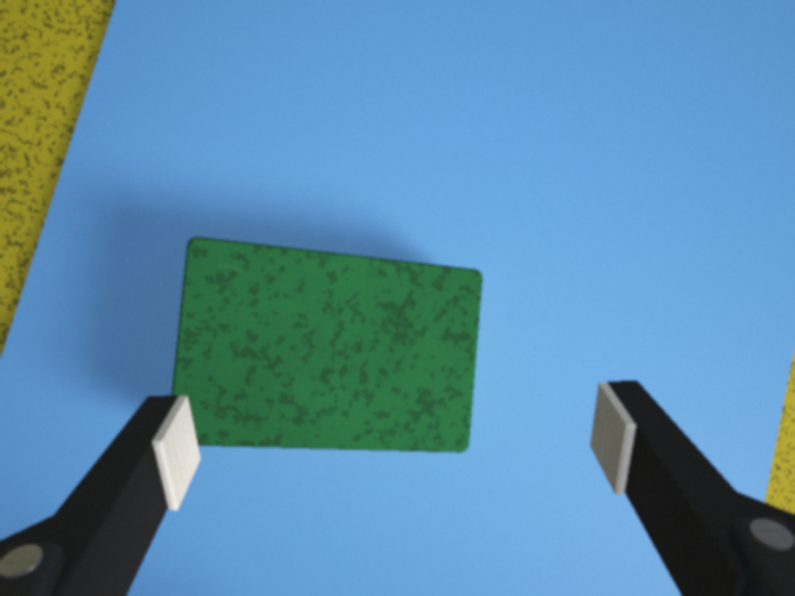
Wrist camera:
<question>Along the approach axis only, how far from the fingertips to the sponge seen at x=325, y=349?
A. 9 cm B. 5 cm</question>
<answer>A</answer>
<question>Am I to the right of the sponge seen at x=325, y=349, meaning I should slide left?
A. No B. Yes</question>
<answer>B</answer>
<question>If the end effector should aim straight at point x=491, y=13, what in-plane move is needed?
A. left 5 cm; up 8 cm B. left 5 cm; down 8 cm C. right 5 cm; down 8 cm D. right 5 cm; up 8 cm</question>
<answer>D</answer>
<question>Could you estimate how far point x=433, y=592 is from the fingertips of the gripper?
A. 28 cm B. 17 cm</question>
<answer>B</answer>
